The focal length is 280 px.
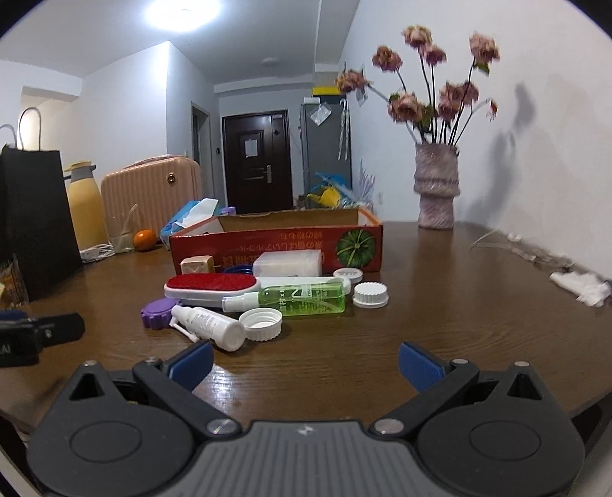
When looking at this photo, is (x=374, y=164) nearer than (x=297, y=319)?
No

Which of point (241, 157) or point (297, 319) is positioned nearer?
point (297, 319)

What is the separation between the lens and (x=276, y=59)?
306.9cm

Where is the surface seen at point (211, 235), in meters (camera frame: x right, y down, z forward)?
(-0.142, -0.056, 0.396)

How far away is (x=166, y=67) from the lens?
213.1 centimetres

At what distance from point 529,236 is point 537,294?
39.0 cm

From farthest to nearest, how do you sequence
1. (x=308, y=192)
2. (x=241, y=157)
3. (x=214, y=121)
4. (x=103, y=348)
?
(x=241, y=157), (x=214, y=121), (x=308, y=192), (x=103, y=348)

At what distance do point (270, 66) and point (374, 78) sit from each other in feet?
8.185

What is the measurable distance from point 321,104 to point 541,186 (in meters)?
2.921

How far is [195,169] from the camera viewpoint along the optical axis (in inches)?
29.09

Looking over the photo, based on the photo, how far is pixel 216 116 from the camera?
4.012 metres

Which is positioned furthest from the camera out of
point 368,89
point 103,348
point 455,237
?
point 368,89

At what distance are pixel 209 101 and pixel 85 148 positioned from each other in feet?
6.887

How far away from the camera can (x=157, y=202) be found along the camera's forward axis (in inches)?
26.40

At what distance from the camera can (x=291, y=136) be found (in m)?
4.285

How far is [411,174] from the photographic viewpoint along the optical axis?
1401 millimetres

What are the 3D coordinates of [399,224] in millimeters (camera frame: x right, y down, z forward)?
(253, -137, 754)

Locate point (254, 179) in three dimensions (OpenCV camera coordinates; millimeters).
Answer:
(-907, -1577, 4508)

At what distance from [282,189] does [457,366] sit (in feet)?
15.564

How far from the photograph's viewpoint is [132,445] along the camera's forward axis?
0.041 metres

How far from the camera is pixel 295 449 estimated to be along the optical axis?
4.8 centimetres

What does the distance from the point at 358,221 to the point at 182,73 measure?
3.407 meters

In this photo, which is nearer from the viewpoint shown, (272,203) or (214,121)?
(214,121)
